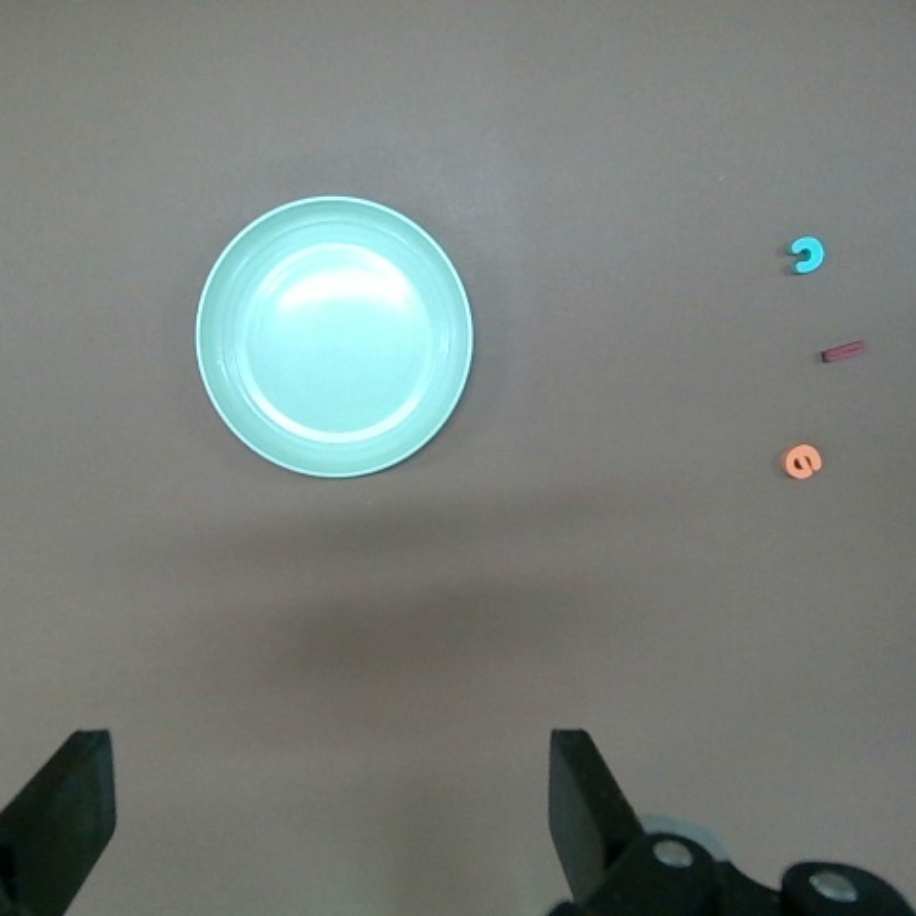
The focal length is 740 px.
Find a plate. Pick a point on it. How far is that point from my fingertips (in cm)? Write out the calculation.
Where the fingertips would meet: at (333, 745), depth ≈ 16.4 cm
Plate: at (333, 323), depth ≈ 54.1 cm
Forward = object depth − fingertip depth = 54.1 − 16.4 = 37.7 cm
Right of the fingertips ≈ -2.4 cm
Down from the fingertips ≈ -16.6 cm
Total distance = √(forward² + right² + down²) = √(37.7² + (-2.4)² + (-16.6)²) = 41.3 cm
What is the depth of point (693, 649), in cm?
57.8
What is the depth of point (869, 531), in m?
0.561
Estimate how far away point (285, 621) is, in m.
0.580
